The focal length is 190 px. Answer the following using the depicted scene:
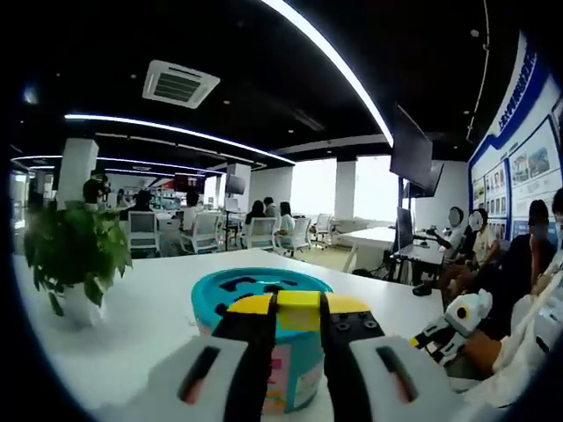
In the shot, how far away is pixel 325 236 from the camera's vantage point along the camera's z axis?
472.8 centimetres

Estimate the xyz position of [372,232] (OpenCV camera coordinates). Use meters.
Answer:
(1.292, 0.308, 2.832)

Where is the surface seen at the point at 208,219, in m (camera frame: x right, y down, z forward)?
(-1.201, 0.079, 2.407)

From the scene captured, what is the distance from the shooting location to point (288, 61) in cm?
172.8

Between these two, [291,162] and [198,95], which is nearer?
[198,95]

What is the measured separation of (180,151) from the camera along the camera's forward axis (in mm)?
4886

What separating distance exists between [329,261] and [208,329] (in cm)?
365.4

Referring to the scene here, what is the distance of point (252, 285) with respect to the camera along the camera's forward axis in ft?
0.872

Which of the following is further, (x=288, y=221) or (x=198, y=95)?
(x=288, y=221)

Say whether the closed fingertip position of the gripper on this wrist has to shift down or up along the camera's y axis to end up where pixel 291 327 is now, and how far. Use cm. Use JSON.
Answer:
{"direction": "down", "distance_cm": 2.8}

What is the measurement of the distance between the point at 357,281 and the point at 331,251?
3.829 meters

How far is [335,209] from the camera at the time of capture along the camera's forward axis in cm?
511.9

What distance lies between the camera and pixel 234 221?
3.906 meters

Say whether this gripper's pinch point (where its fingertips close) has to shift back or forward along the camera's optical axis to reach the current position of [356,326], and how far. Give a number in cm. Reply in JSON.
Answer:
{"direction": "back", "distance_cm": 5.5}

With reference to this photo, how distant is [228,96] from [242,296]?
3189 millimetres

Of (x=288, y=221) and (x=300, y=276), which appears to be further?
(x=288, y=221)

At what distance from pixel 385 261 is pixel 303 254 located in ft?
5.846

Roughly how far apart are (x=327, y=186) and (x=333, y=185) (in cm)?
19.7

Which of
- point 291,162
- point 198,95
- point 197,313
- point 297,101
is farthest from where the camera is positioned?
point 291,162

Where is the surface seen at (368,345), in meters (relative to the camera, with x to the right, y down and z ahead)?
(0.028, 0.050, 0.053)

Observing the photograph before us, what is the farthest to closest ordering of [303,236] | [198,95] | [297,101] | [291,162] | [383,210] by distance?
[291,162]
[383,210]
[303,236]
[297,101]
[198,95]

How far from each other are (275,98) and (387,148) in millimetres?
3138

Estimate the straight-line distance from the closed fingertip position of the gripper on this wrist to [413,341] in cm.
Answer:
28.5

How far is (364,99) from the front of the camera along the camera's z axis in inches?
78.86

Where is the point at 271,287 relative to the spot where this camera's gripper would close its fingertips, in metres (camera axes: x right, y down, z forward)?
(-0.031, 0.062, 0.139)

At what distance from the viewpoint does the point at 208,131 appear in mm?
3777

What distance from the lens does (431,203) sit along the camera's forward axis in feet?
11.520
